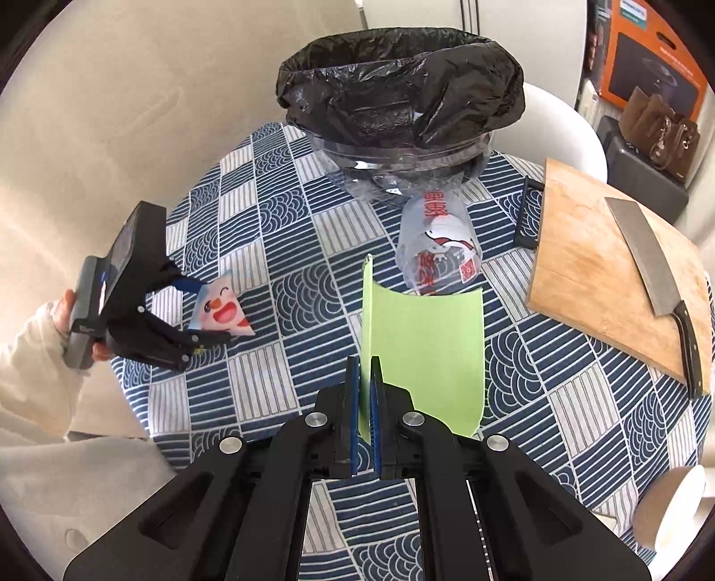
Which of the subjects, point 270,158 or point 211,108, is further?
point 211,108

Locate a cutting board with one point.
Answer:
(595, 268)

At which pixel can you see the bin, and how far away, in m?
(402,103), 0.171 m

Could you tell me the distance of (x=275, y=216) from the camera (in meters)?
0.363

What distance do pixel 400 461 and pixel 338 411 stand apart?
28 mm

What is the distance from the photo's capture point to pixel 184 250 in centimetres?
38.7

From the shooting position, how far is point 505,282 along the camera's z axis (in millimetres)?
253

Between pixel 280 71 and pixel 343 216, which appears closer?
pixel 280 71

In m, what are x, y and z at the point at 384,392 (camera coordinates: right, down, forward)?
(0.010, 0.034, 0.093)

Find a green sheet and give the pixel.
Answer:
(429, 358)

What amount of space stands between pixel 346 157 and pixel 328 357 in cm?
19.6

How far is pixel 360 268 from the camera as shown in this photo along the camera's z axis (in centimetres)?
29.6

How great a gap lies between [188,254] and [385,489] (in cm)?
42.1

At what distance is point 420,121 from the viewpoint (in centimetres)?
18.3

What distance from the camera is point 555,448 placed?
6.80 inches

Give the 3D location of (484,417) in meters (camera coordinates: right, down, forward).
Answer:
(0.112, 0.105, 0.206)

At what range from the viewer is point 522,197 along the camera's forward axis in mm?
278

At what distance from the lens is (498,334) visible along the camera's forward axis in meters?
0.234

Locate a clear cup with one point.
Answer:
(438, 246)

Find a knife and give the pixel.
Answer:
[648,264]

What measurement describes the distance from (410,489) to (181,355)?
0.235 metres

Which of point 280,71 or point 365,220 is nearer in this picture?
point 280,71
